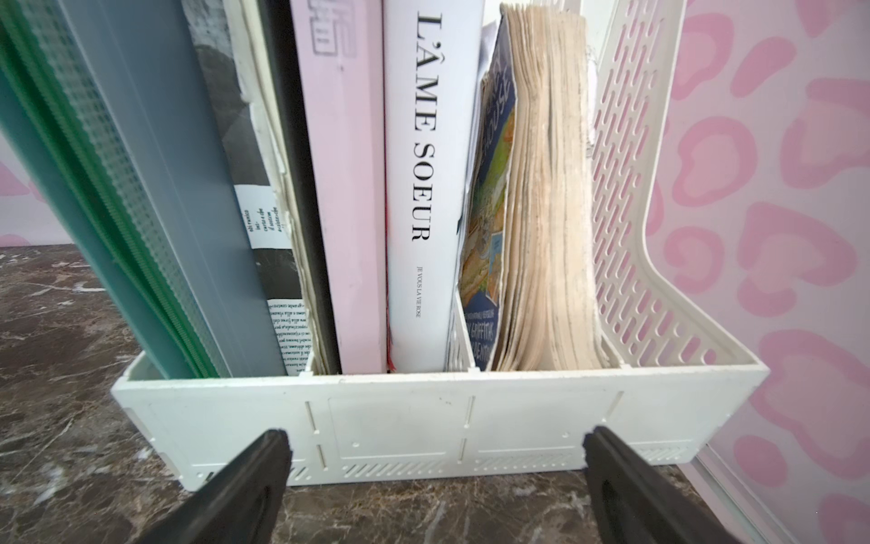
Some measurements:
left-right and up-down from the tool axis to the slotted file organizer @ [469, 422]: 2 cm right, 5 cm down
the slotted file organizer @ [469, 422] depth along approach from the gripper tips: 5 cm
